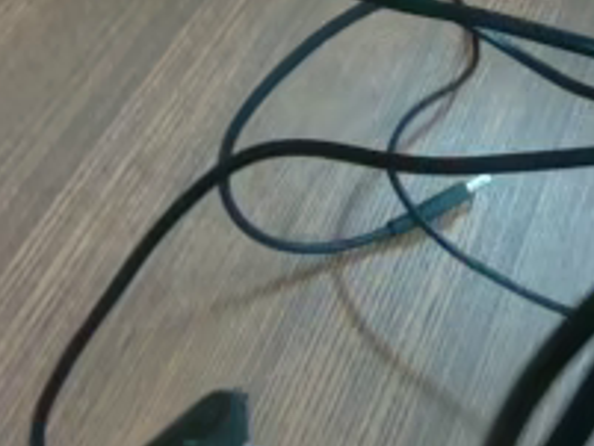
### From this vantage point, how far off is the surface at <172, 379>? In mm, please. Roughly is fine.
The camera is 355 mm from the surface at <172, 379>.

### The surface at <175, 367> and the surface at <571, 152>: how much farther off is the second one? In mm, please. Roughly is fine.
Close to 70 mm.

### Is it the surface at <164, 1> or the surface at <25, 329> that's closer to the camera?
Should be the surface at <25, 329>.

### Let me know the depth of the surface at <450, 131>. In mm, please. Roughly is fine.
421 mm, roughly.

